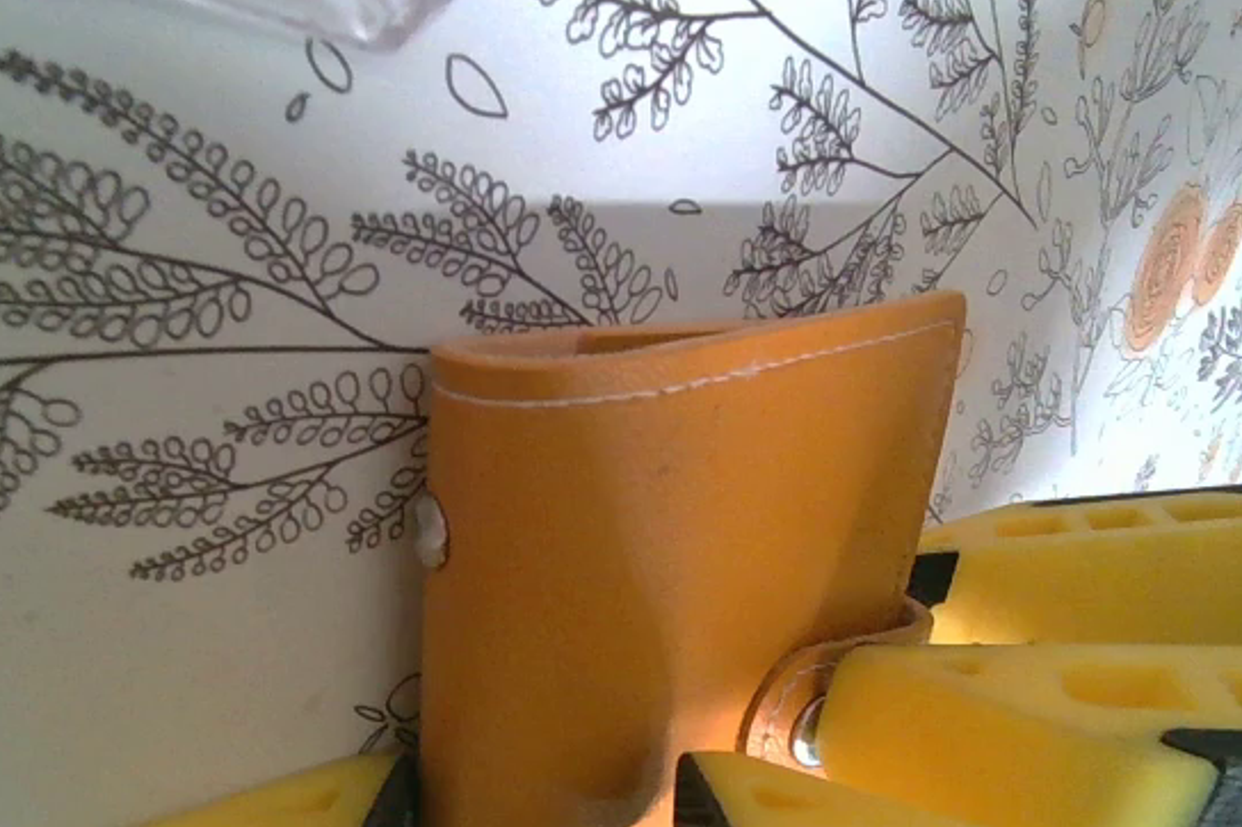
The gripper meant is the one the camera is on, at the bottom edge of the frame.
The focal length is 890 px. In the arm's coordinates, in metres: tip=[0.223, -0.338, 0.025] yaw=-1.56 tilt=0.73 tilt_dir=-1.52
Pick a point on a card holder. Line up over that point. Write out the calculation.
Card holder: pixel (660, 556)
Where the gripper would land: (547, 790)
Gap right in the image ≈ 0.009 m
Gap up in the image ≈ 0.027 m
Image right, in the arm's axes = (cos(yaw), sin(yaw)) = (cos(-1.56), sin(-1.56)) = (0.011, -1.000)
Image up, in the arm's axes = (-sin(yaw), cos(yaw)) = (1.000, 0.011)
Move = gap right × image right + gap up × image up = 0.009 × (0.011, -1.000) + 0.027 × (1.000, 0.011) = (0.027, -0.009) m
Target = tip + move = (0.223, -0.338) + (0.027, -0.009) = (0.250, -0.347) m
Length of the move = √(0.027² + (-0.009)²) = 0.028 m
Already lined up (within 0.02 m)? 0.028 ≥ 0.02, so no
